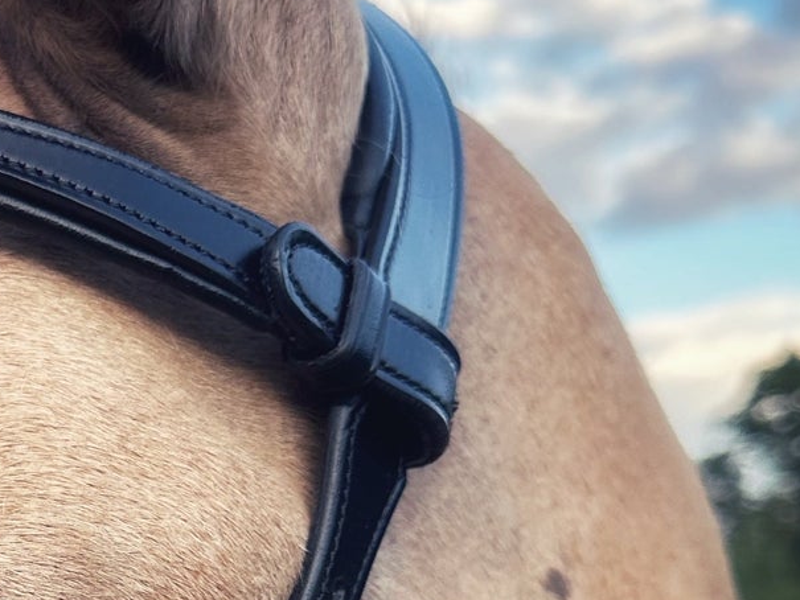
Okay, and how long is the leather keeper loop located at (314,317)?
A. 12 centimeters
B. 8 centimeters
C. 5 centimeters
D. 3 centimeters
Answer: D
